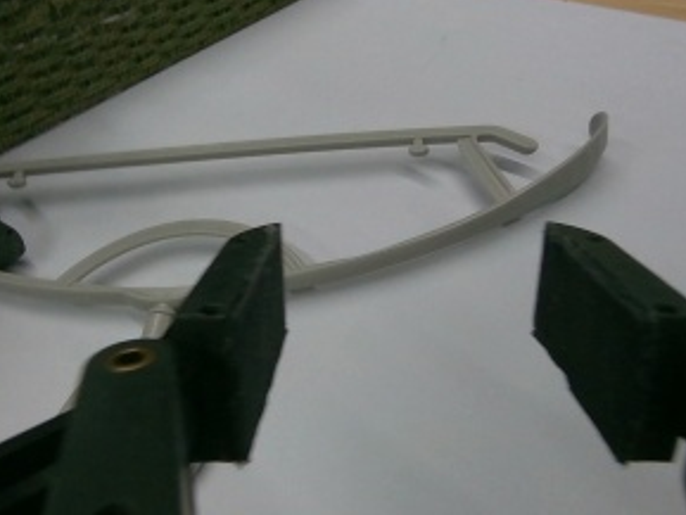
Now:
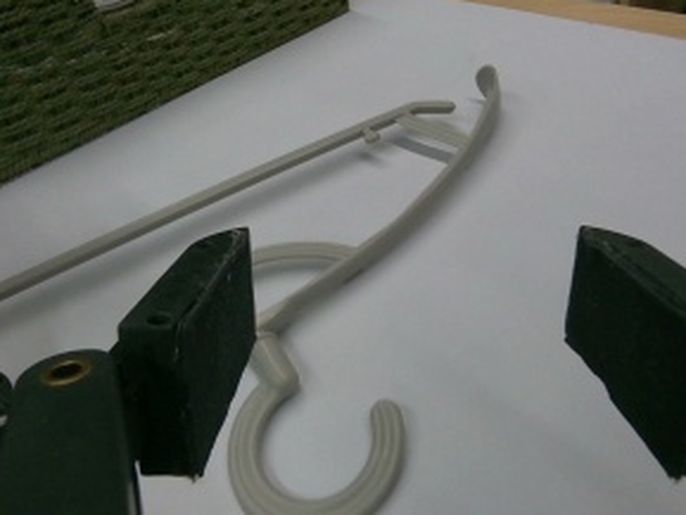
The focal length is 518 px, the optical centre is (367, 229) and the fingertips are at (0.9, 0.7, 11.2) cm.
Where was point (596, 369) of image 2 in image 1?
[559, 359]
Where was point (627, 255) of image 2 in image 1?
[586, 249]
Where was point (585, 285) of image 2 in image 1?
[549, 280]
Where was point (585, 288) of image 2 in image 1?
[549, 282]
